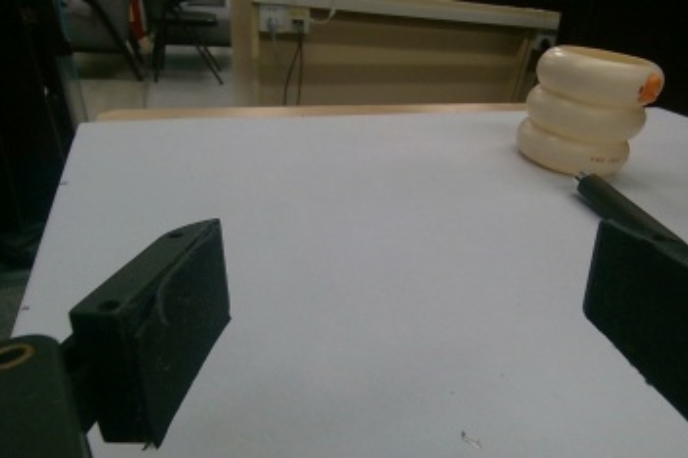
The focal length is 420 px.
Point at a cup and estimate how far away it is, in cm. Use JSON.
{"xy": [595, 88], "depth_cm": 34.4}
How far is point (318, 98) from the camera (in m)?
1.642
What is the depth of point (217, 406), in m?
0.157
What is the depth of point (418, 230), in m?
0.281
